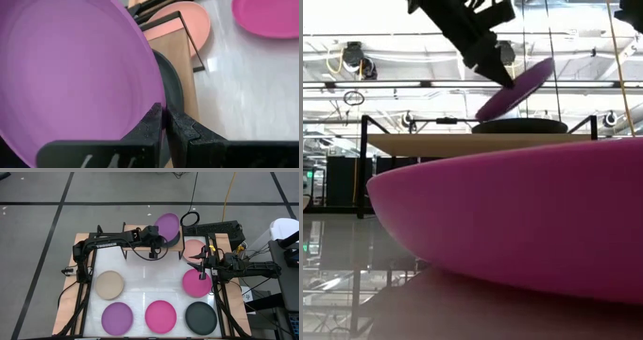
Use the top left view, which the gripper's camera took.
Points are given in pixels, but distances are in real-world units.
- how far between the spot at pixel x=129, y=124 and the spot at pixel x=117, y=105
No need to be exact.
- about 0.02 metres
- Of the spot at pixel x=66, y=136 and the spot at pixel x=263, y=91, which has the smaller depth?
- the spot at pixel x=66, y=136
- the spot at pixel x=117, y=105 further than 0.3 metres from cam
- no
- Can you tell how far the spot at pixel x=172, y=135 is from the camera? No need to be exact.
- about 0.08 metres
